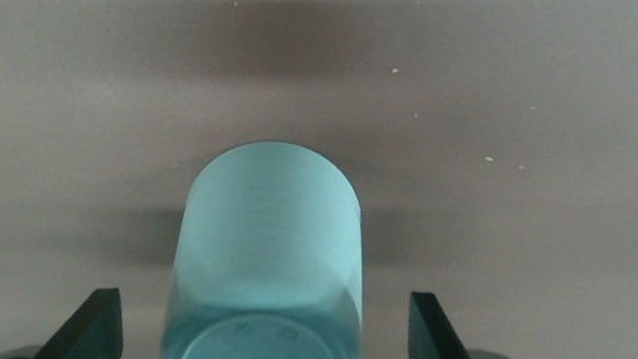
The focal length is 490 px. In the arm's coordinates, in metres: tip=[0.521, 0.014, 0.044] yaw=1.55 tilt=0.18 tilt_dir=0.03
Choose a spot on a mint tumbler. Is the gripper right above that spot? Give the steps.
Mint tumbler: at (262, 341)
Where the gripper would land: (270, 303)
Offset right in the image ≈ 0.000 m
Offset up in the image ≈ 0.017 m (measured in the arm's xy plane; from this camera angle, the point appears below the landing spot)
Image right, in the arm's axes = (cos(yaw), sin(yaw)) = (cos(1.55), sin(1.55)) = (0.021, 1.000)
Image up, in the arm's axes = (-sin(yaw), cos(yaw)) = (-1.000, 0.021)
Move = offset right · image right + offset up · image up = 0.000 · (0.021, 1.000) + 0.017 · (-1.000, 0.021) = (-0.017, 0.000) m
Goal = tip + move = (0.521, 0.014) + (-0.017, 0.000) = (0.504, 0.014) m
Distance to move = √((-0.017)² + 0.000²) = 0.017 m
Lined up (within 0.02 m)? 0.017 < 0.02, so yes
